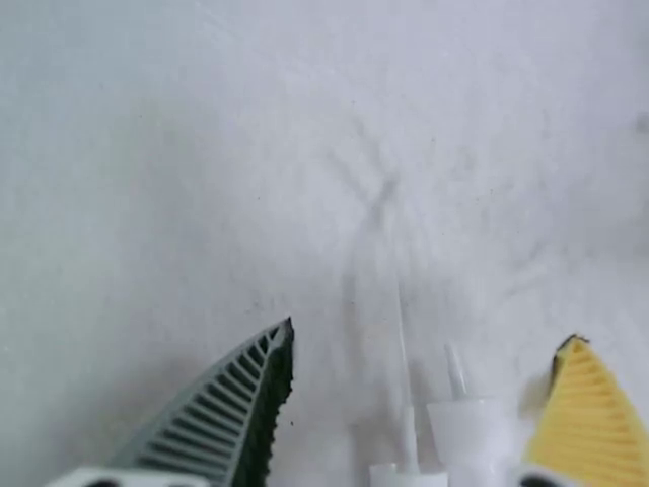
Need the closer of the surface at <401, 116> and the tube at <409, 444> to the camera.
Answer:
The tube at <409, 444>
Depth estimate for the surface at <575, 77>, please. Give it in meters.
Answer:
0.209 m
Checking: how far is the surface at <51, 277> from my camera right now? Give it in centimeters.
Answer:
18.9 cm
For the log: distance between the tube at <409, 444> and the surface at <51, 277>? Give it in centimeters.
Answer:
15.5 cm
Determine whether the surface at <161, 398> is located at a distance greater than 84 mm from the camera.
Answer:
Yes
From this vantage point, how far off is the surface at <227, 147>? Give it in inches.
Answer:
8.0 in
